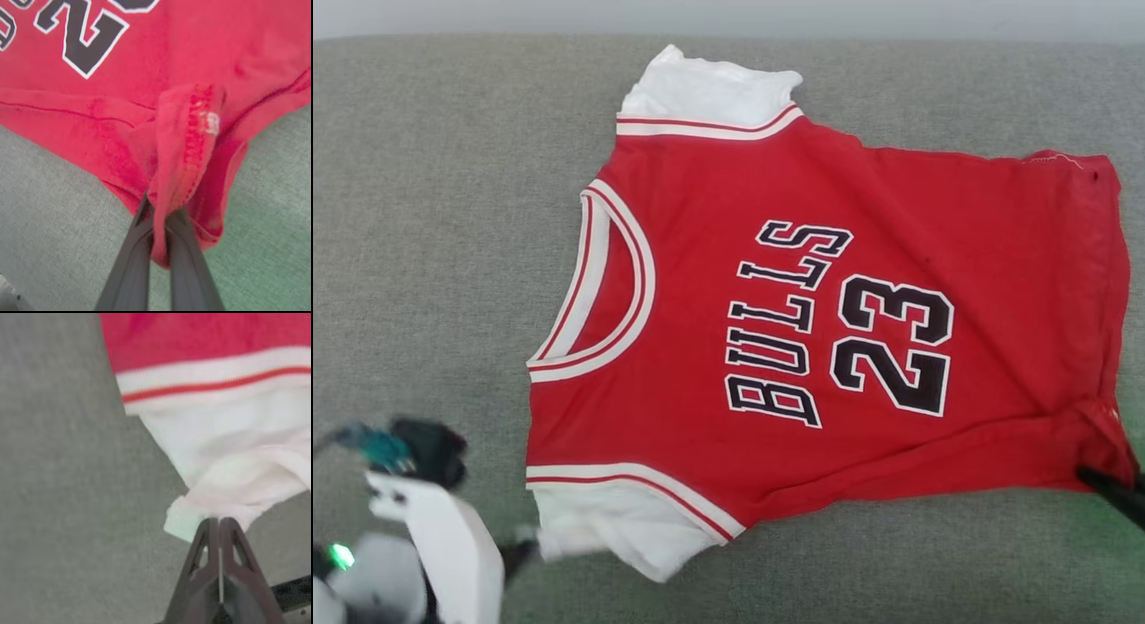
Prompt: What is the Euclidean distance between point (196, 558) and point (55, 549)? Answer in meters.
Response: ~0.097 metres

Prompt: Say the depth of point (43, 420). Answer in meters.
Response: ~0.143 metres

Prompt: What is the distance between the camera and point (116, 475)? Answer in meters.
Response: ~0.148 metres

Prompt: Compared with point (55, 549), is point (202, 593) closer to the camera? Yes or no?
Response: yes

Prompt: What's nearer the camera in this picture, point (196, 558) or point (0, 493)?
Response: point (196, 558)

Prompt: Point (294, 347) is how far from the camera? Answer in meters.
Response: ~0.128 metres

